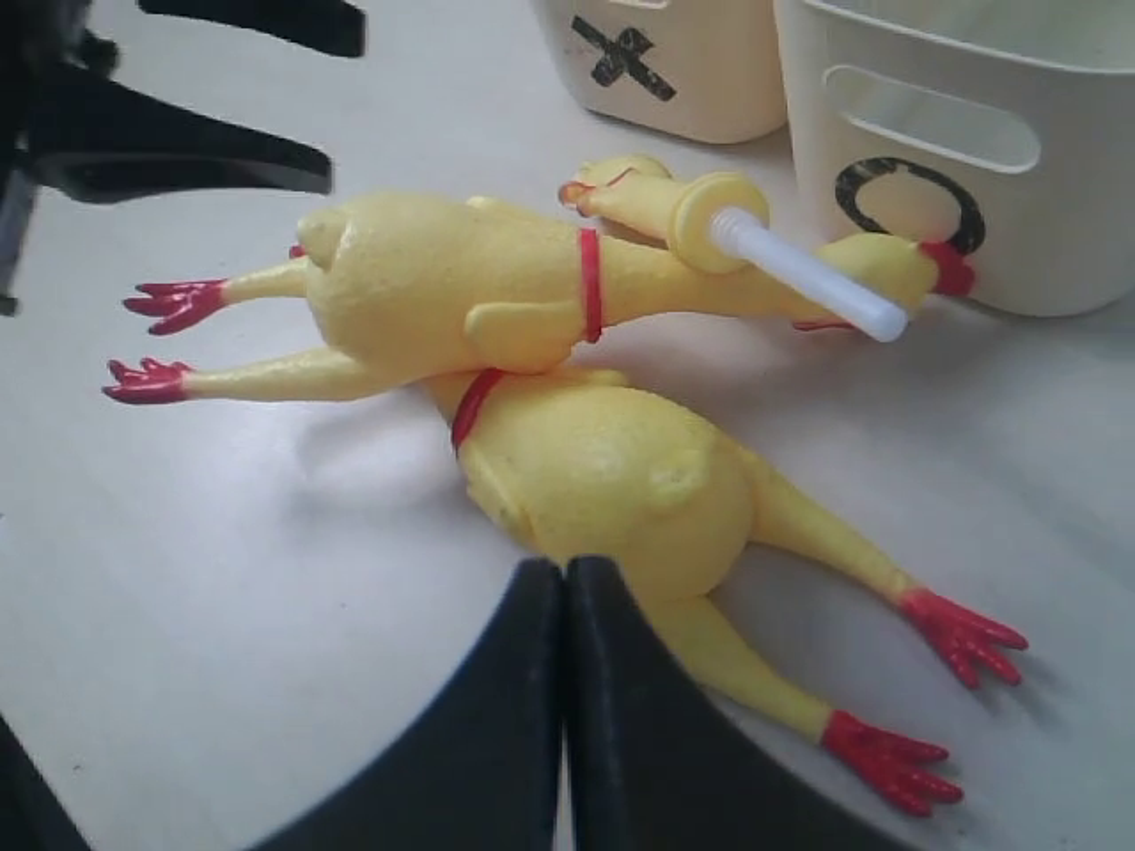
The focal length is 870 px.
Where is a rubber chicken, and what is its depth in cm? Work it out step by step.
Position in the image: (419, 284)
Endpoints: (446, 199), (470, 369)
Apparent span = sqrt((470 - 446)**2 + (369 - 199)**2) = 172 px
Real span ~ 7.0 cm
Depth = focal length * real span / apparent span = 870 * 7.0 / 172 = 35.4 cm
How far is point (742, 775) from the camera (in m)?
0.068
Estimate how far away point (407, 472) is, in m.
0.421
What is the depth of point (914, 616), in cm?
32.0
